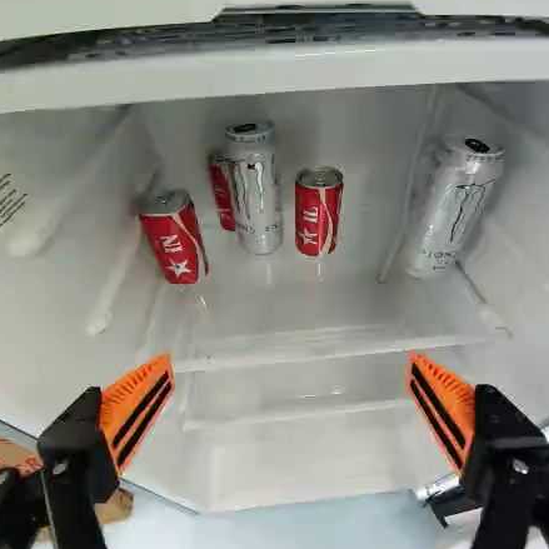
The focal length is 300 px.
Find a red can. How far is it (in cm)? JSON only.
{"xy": [174, 238], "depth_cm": 32.2}
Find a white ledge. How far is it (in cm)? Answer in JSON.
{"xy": [299, 76], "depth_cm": 13.8}
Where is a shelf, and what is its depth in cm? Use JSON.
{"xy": [294, 310], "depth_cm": 55.2}
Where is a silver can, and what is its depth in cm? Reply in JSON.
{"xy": [255, 190], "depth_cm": 34.0}
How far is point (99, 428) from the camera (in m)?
0.113
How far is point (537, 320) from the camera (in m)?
0.283
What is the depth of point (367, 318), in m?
0.540
